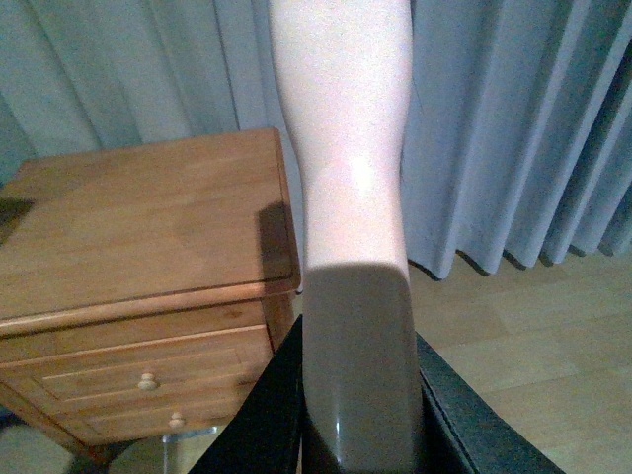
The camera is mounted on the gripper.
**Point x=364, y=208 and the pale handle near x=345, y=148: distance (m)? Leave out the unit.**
0.016

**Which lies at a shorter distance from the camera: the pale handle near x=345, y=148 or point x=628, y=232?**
pale handle near x=345, y=148

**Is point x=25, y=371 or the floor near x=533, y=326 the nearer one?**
point x=25, y=371

